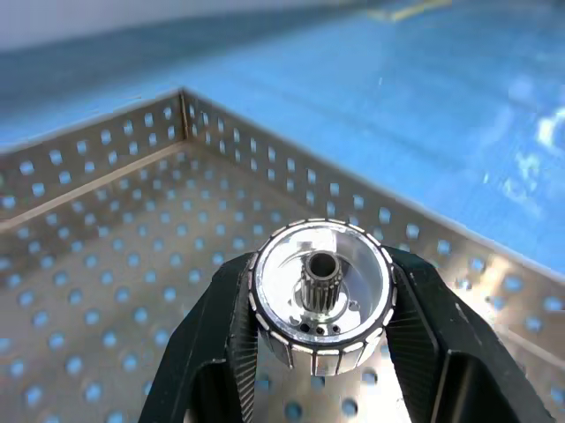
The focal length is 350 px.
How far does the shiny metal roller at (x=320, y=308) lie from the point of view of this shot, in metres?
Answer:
~0.084 metres
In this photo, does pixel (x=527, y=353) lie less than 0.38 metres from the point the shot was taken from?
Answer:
yes
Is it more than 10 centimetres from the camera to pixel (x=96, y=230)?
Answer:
yes
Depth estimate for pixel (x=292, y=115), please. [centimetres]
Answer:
~30.2 centimetres
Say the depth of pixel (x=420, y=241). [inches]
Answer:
~6.7 inches
